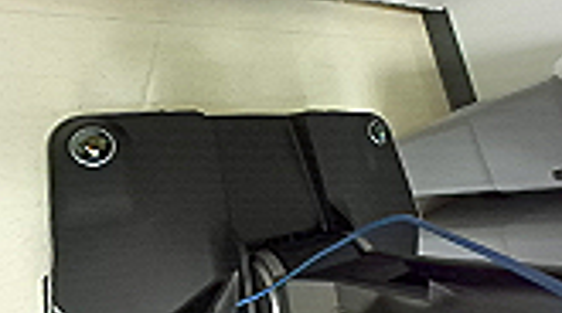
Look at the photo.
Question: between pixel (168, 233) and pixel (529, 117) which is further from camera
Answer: Pixel (529, 117).

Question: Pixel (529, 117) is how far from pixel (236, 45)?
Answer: 76.4 centimeters.

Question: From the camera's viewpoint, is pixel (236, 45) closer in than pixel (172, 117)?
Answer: No.

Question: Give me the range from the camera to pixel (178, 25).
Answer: 84.4 centimeters.

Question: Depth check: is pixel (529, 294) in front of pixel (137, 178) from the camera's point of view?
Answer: Yes.

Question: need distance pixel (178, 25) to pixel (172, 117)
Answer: 47.5 centimeters.

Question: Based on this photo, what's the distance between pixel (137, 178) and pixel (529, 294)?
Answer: 44.7 centimeters.

